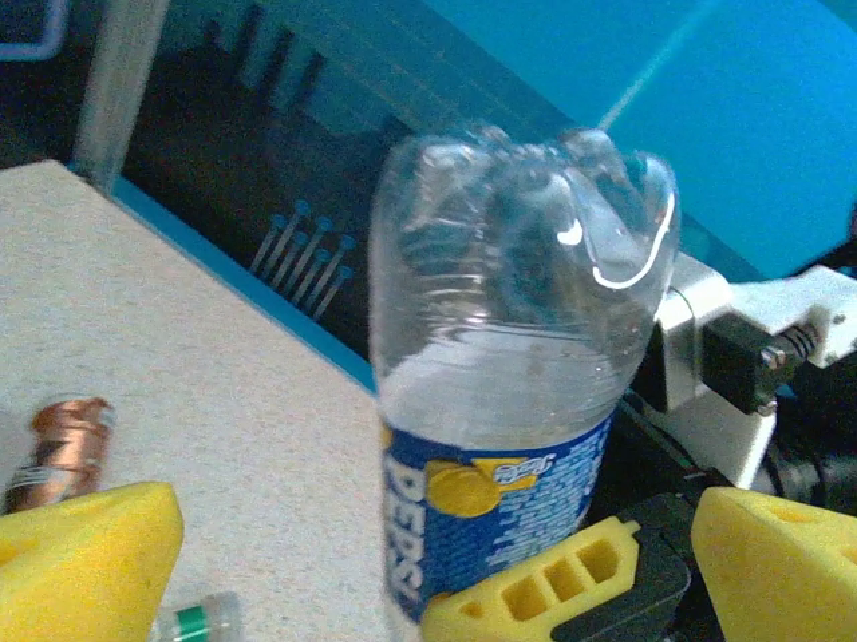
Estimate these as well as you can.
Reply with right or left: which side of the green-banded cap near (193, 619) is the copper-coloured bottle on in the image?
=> left
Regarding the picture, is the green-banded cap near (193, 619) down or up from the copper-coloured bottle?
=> down
